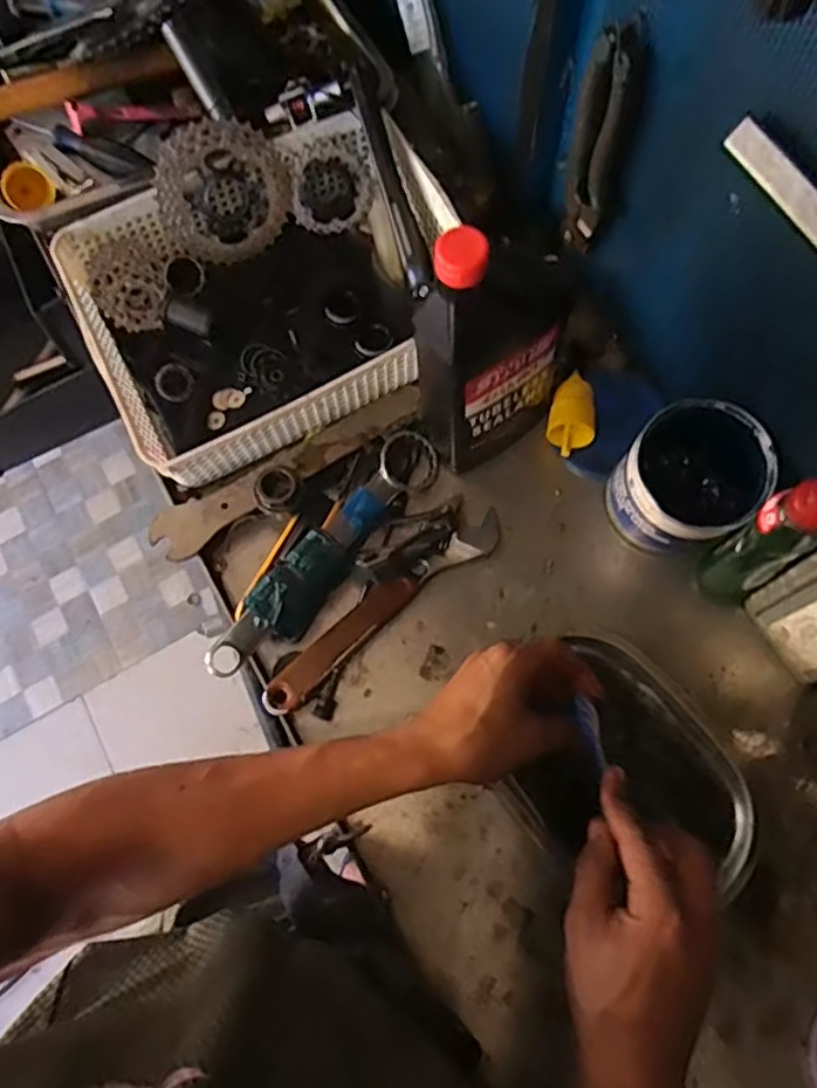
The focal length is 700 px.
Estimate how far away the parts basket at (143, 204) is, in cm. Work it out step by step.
Opposite edges: (98, 373), (455, 211)
Actual size ~ 35.2 cm
Size in the image = sqrt((455 - 98)**2 + (373 - 211)**2) = 392 px
Depth = focal length * actual size / size in the image = 700 * 35.2 / 392 = 62.9 cm
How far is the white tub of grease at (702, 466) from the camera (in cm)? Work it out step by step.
Opposite edges: (606, 482), (778, 481)
Actual size ~ 13.8 cm
Size in the image = sqrt((778 - 606)**2 + (482 - 481)**2) = 172 px
Depth = focal length * actual size / size in the image = 700 * 13.8 / 172 = 56.2 cm
